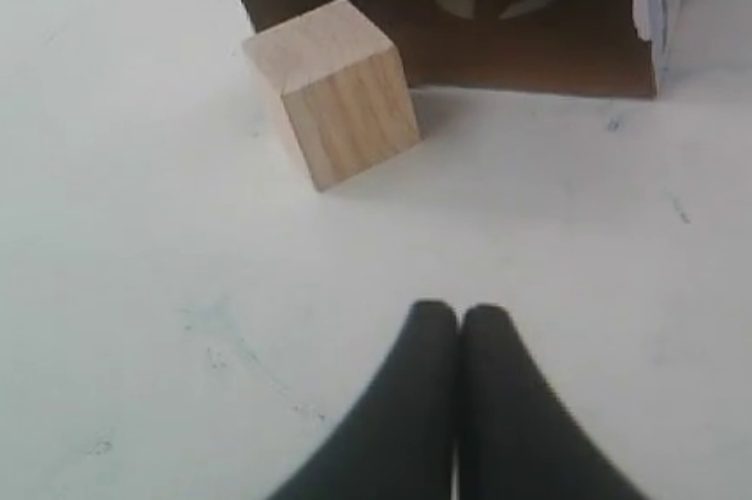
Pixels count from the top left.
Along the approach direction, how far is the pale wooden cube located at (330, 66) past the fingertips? 0.289 m
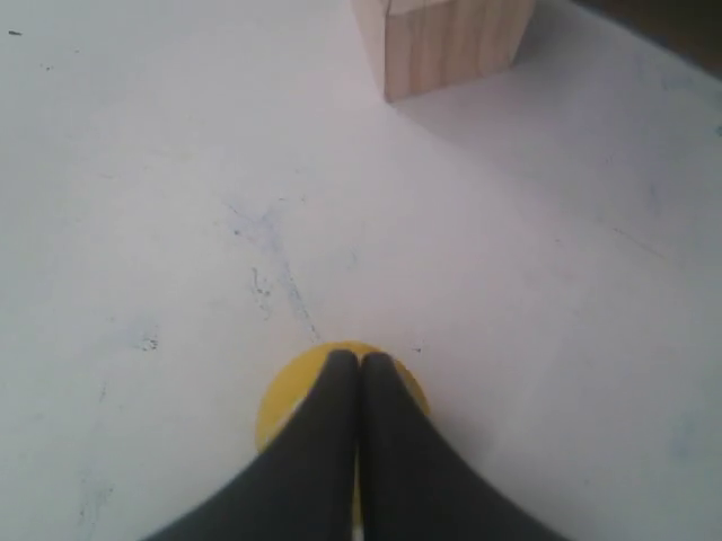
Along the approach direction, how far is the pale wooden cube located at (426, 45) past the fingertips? 0.130 m
